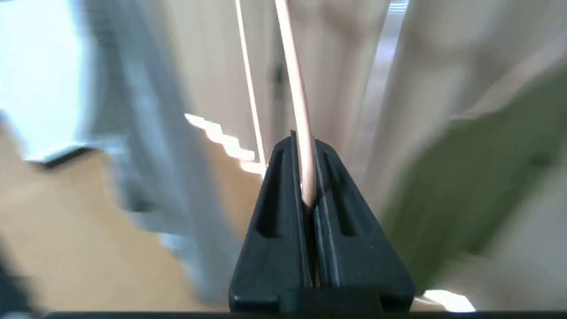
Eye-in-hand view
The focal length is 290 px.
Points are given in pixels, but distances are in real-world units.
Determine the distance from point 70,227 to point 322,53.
The Euclidean distance from point 70,227 to point 322,53 measures 1399 mm.

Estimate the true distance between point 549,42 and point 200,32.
Straight-line distance, point 549,42 to point 200,32: 1074 mm.

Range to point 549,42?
The estimated depth of point 549,42 from the camera is 535 mm.

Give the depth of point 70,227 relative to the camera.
Looking through the camera, point 70,227 is about 1380 mm away.

